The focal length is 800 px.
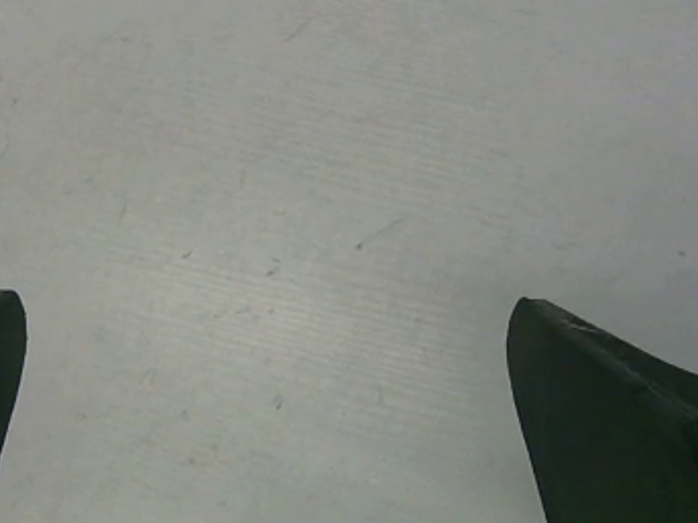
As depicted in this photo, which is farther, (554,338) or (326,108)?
(326,108)

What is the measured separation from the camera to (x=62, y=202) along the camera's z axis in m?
0.33

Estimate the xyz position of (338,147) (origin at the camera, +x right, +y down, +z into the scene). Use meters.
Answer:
(-0.005, -0.046, 0.324)

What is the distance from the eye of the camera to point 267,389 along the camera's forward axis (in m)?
0.30

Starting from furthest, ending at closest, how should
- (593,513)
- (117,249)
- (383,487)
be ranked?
(117,249)
(383,487)
(593,513)

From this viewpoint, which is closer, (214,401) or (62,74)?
(214,401)

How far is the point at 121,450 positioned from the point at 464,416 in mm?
129

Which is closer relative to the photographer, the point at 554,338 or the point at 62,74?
the point at 554,338

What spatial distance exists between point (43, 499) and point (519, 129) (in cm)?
23.3

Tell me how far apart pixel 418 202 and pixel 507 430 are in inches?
3.55

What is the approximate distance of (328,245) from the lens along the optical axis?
31.5 centimetres

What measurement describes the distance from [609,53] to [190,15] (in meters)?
0.18

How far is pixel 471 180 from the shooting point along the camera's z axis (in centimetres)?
31.5

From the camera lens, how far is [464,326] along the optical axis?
0.30 m

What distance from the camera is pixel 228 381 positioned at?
0.31m

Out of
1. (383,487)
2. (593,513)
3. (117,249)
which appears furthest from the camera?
(117,249)

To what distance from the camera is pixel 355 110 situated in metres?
0.33

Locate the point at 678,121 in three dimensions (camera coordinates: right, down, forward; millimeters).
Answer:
(124, -54, 312)

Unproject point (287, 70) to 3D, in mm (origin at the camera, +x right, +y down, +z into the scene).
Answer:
(-26, -81, 335)

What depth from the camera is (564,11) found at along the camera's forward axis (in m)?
0.33

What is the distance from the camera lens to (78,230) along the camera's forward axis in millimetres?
328

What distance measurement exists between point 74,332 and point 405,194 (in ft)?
0.47
